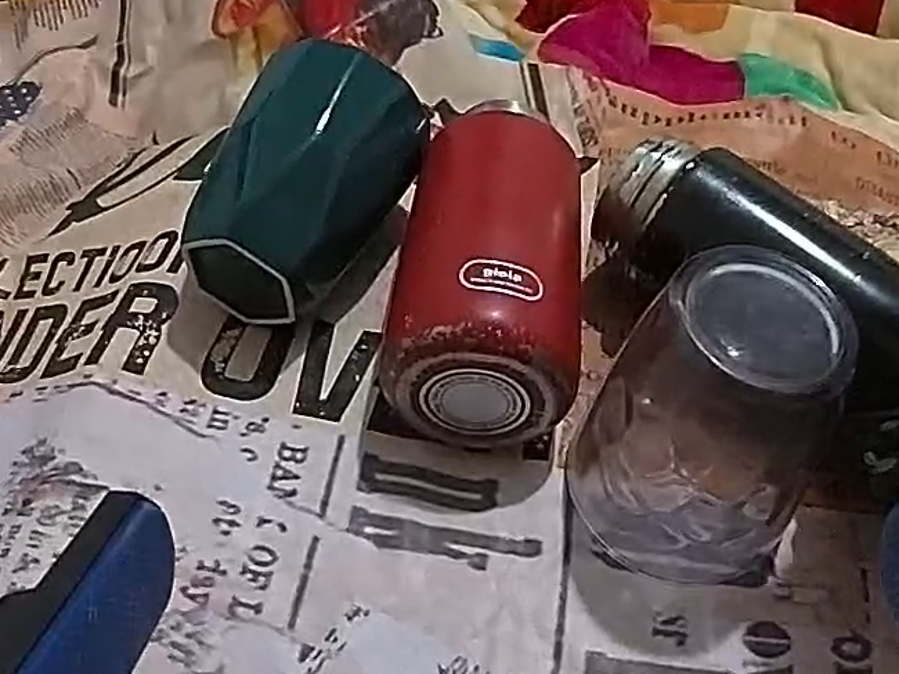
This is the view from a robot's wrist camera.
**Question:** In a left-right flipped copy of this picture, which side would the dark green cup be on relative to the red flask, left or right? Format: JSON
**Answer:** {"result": "right"}

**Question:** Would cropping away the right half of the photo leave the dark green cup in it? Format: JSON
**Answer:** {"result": "yes"}

